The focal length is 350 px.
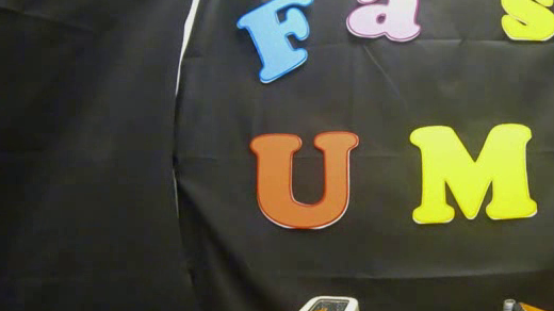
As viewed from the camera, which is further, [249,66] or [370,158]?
[249,66]

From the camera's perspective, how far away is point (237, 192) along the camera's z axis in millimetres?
1002

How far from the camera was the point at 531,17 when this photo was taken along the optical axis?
0.74 m

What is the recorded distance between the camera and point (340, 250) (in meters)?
0.87

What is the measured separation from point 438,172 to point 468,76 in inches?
12.86

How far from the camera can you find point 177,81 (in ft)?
3.72

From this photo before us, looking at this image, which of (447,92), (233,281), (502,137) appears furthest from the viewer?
(233,281)

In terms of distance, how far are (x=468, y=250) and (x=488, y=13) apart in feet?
2.66

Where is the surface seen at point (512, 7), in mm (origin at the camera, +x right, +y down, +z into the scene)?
(667, -547, 776)

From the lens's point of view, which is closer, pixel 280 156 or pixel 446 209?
pixel 446 209

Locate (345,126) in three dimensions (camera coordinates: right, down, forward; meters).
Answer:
(0.187, -0.091, 0.922)

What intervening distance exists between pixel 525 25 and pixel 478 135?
44.3cm

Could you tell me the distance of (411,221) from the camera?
815 millimetres

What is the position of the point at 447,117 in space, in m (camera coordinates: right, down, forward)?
(0.451, -0.120, 0.822)

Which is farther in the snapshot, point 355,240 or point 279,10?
point 279,10

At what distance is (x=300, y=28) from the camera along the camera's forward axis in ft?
3.35

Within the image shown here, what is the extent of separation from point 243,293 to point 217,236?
0.654ft

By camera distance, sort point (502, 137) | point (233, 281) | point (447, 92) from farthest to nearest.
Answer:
point (233, 281)
point (447, 92)
point (502, 137)

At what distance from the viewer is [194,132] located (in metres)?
1.08

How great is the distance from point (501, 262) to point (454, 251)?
5.12 inches

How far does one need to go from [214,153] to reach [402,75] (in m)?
0.61

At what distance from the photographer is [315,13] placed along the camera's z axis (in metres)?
1.01

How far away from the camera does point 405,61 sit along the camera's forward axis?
0.88 metres
